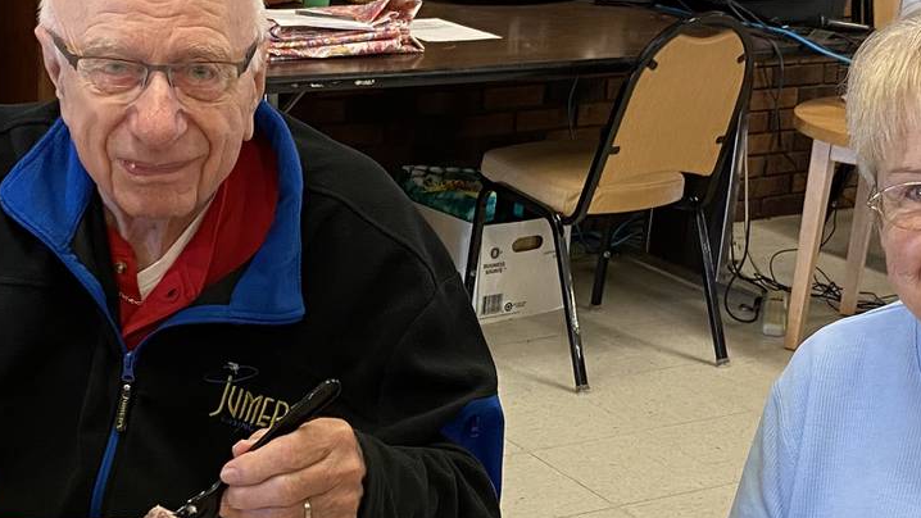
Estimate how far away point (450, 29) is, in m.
4.250
